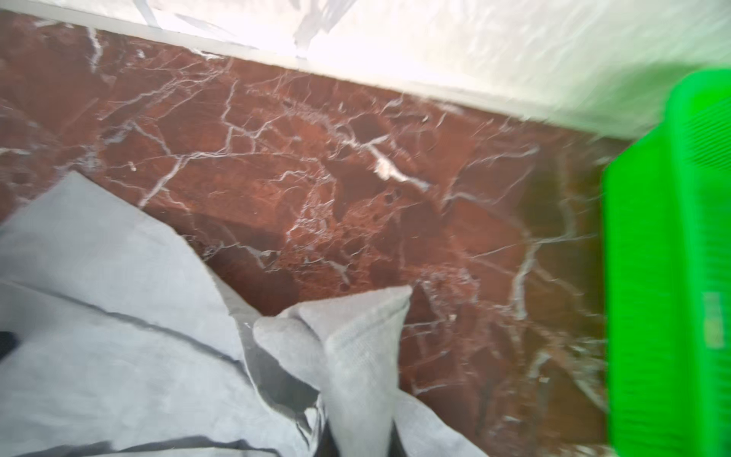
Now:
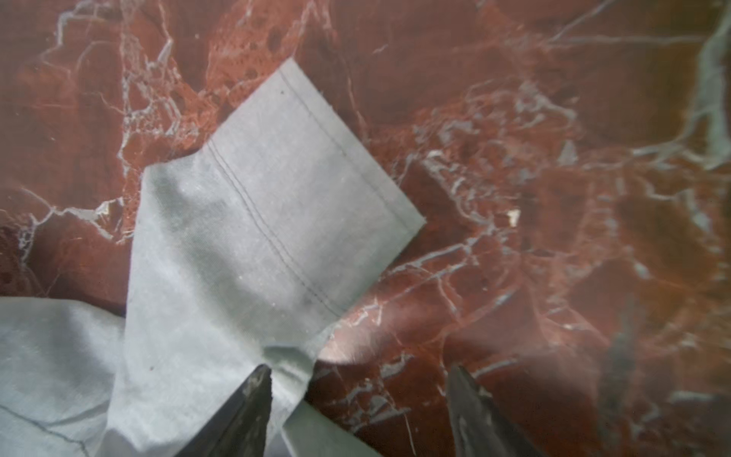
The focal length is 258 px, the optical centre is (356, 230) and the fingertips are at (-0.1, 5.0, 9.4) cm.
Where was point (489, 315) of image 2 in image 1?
[437, 359]
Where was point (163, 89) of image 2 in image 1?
[322, 215]
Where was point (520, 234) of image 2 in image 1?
[454, 325]
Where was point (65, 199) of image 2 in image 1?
[247, 241]
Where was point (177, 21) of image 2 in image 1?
[339, 195]
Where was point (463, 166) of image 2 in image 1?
[437, 290]
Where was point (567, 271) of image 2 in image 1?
[470, 347]
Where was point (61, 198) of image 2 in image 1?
[245, 240]
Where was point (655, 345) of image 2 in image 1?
[499, 390]
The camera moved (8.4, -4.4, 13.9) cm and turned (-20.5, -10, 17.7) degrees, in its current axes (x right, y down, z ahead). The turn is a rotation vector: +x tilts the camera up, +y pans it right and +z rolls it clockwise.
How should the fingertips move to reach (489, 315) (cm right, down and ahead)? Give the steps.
In image 1: (437, 359)
Lens distortion: small, but non-square pixels can throw off triangulation
Depth ≈ 11.3 cm
Right of the camera ≈ 5.9 cm
Down from the camera ≈ 3.5 cm
From the fingertips = (right, down, depth) − fingertips = (5.9, 3.5, 11.3) − (-0.1, 5.0, 9.4) = (6.0, -1.5, 1.9) cm
Is that point where the fingertips would close? no
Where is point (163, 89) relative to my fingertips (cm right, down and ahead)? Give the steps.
In image 1: (322, 215)
Lens distortion: small
With the camera's turn undone = (322, 215) rotated by (20.5, 10, -17.7) degrees = (348, 123)
Disparity in x = 348 − 163 = 185 px
Pixels from centre = 348 − 356 = -8 px
Depth = (focal length × move right − pixels from centre × move ahead) / disparity = (258 × 8.4 − (-8) × 13.9) / 185 = (2167.2 − (-111.2)) / 185 = 2278.4 / 185 = 12.3 cm
Right of the camera ≈ -9.2 cm
Down from the camera ≈ -6.3 cm
From the fingertips = (right, down, depth) − fingertips = (-9.2, -6.3, 12.3) − (-0.1, 5.0, 9.4) = (-9.1, -11.3, 2.9) cm
Is that point where the fingertips would close? no
